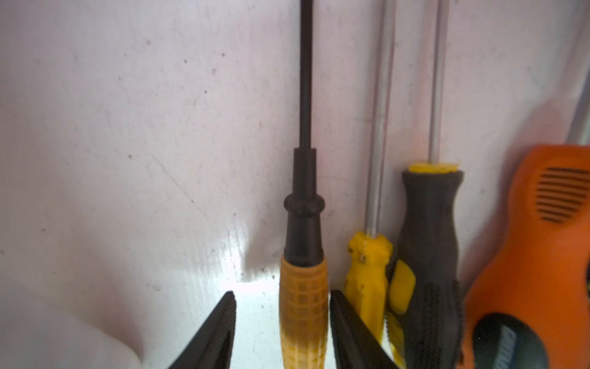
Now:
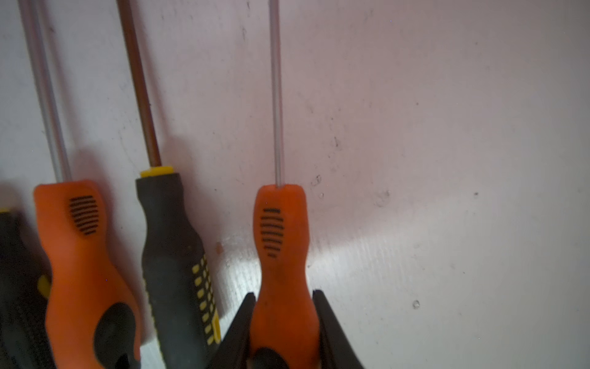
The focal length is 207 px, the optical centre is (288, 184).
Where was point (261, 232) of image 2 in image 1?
moved
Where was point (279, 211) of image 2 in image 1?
moved
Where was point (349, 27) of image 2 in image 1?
out of view
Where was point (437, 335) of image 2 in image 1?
out of view
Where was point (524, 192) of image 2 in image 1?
out of view
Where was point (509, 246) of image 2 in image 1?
out of view
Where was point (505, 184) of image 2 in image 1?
out of view
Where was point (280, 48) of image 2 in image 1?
out of view
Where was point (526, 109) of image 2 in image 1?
out of view
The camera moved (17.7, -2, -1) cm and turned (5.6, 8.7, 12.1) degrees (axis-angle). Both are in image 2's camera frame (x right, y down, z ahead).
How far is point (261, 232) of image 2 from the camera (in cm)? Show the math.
In image 1: it moved, so can't triangulate
Estimated depth ~ 7.2 cm
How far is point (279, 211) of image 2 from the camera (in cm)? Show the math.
In image 1: it moved, so can't triangulate
Estimated depth ~ 7.0 cm
